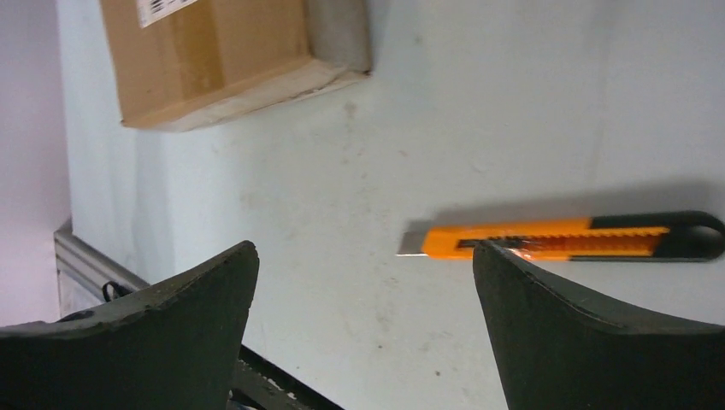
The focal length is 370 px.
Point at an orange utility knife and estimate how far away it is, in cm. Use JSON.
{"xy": [668, 237], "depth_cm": 18.4}
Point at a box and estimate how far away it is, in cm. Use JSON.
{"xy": [217, 59], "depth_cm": 23.5}
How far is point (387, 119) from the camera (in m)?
0.272
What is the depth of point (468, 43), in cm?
23.4
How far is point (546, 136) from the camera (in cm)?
21.9
